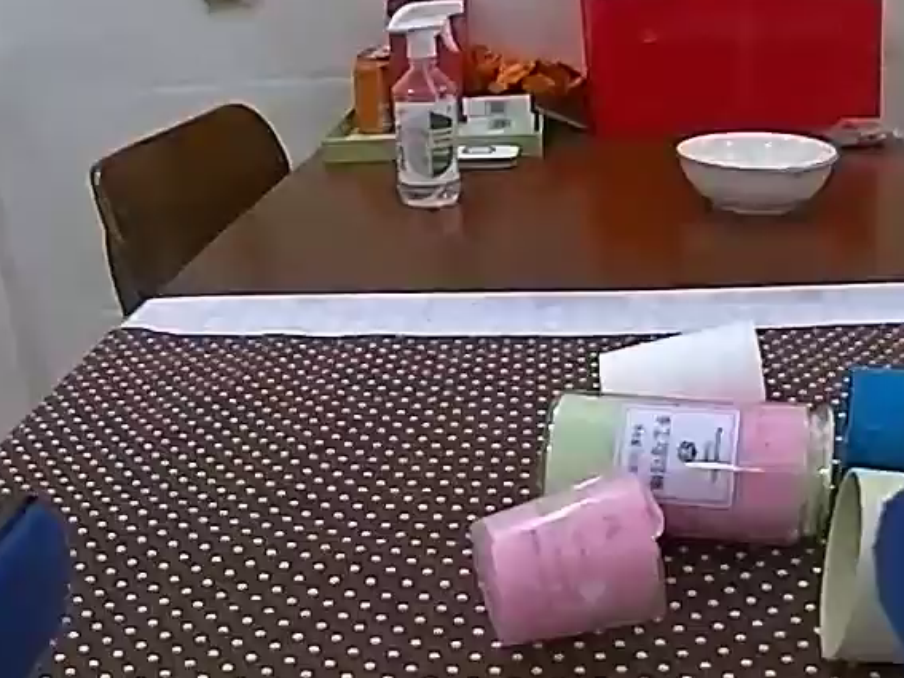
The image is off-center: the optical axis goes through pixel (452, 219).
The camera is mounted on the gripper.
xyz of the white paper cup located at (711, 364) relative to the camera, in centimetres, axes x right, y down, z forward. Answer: [13.0, 7.7, 50.7]
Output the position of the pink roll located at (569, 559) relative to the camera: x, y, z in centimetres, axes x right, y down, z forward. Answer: [4.0, 13.4, 36.8]
